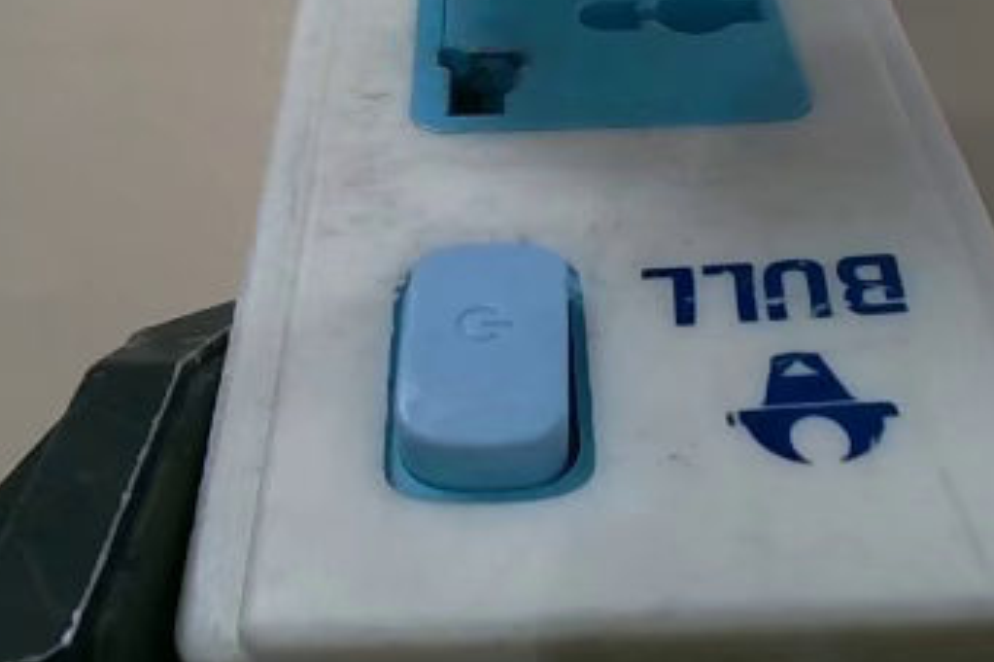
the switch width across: 0.012 metres
